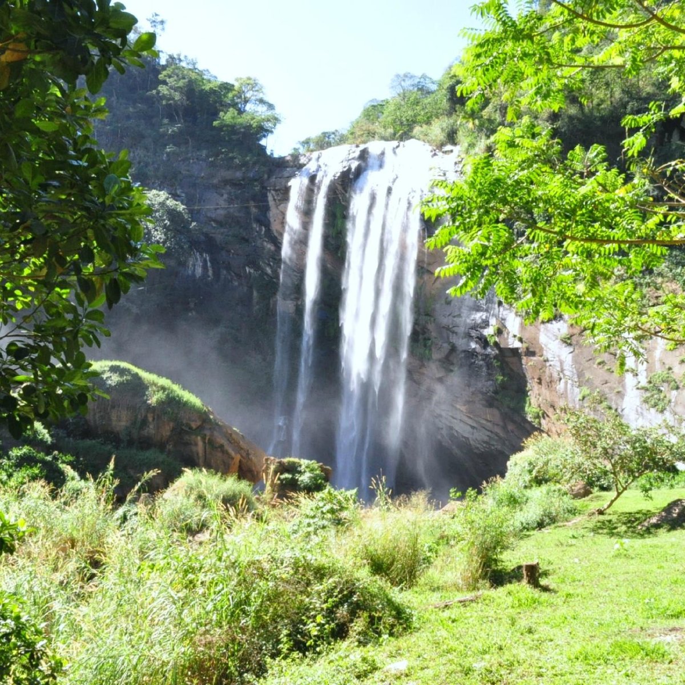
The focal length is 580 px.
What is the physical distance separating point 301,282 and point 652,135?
17119 millimetres

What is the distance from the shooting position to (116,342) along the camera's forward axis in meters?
30.5

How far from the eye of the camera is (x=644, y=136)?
5242mm

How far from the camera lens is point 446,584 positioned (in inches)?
269

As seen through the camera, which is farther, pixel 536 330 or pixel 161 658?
pixel 536 330

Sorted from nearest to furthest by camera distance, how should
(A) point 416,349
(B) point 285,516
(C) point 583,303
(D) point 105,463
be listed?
(C) point 583,303, (B) point 285,516, (D) point 105,463, (A) point 416,349

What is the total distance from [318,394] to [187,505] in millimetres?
19997

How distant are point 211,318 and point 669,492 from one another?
80.7 ft

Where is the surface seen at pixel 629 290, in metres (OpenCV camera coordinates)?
(3.31, -0.60, 6.68)

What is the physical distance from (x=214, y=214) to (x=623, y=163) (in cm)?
2113

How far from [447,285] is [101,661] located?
22672 mm

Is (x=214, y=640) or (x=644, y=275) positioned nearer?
(x=214, y=640)

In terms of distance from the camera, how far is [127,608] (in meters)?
4.45

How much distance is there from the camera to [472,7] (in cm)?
444

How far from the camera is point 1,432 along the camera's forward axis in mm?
14375

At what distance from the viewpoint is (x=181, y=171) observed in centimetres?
3412

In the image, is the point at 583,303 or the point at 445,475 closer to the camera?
the point at 583,303

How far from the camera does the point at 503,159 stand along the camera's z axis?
15.2ft

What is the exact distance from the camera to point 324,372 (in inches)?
1194

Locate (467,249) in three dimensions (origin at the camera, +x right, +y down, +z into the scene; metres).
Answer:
(0.98, -0.72, 4.51)

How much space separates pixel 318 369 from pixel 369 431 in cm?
474

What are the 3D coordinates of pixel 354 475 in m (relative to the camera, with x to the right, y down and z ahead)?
(0.54, 6.18, 26.81)

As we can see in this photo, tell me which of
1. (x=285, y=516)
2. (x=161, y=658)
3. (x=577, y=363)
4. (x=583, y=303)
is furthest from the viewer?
(x=577, y=363)
